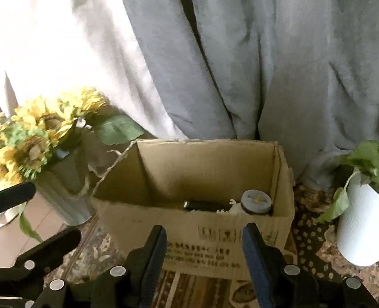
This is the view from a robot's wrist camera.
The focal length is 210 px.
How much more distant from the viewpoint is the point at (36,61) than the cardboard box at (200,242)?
5.3 in.
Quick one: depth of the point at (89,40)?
12.3 in.
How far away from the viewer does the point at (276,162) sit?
11.5 in.
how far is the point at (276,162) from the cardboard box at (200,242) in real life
6.3 in.
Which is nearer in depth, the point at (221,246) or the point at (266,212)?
The point at (221,246).
